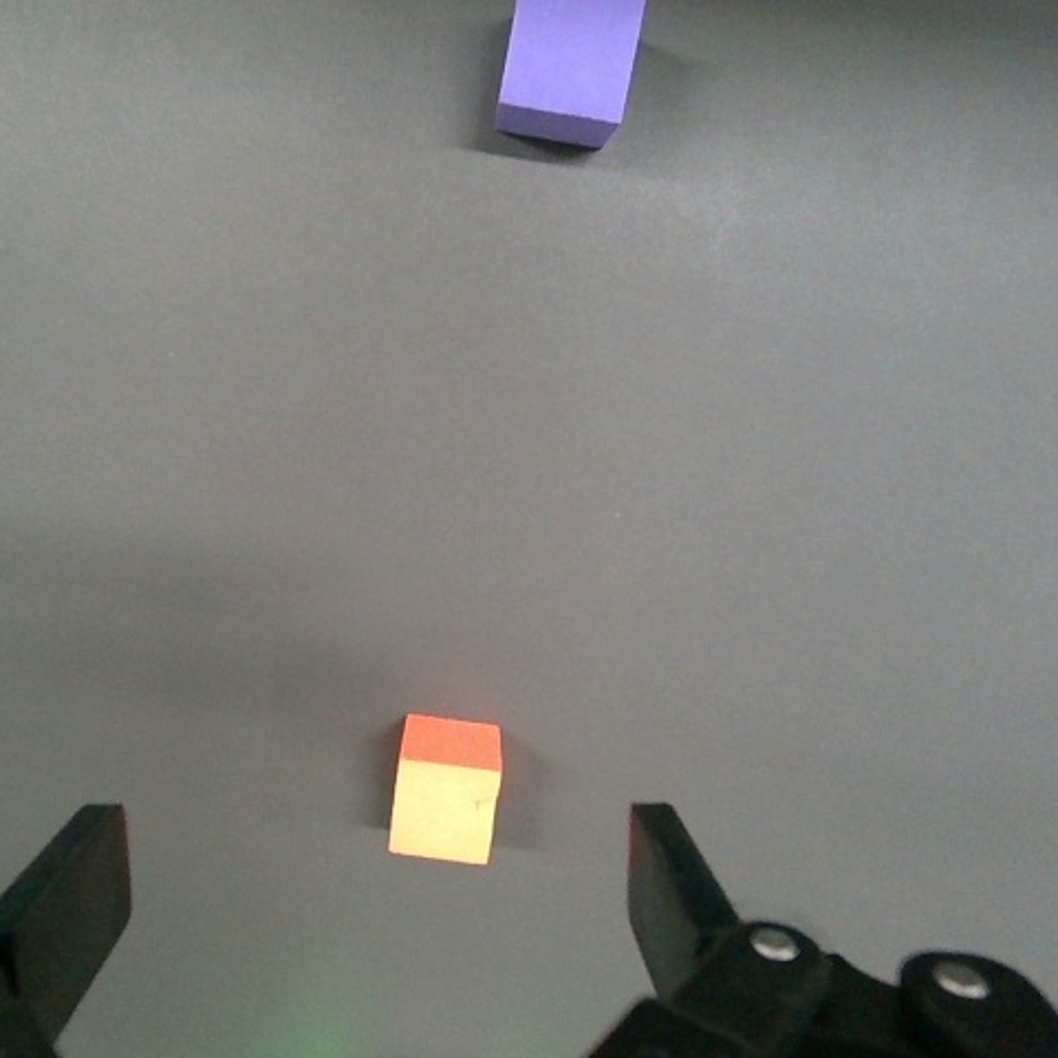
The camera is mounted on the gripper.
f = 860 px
* **range to the orange block seen at [446, 792]:** 49.6 centimetres
* **the orange block seen at [446, 792] width estimate:** 6.0 centimetres
* **the purple block seen at [574, 65] distance to camera:** 40.7 centimetres
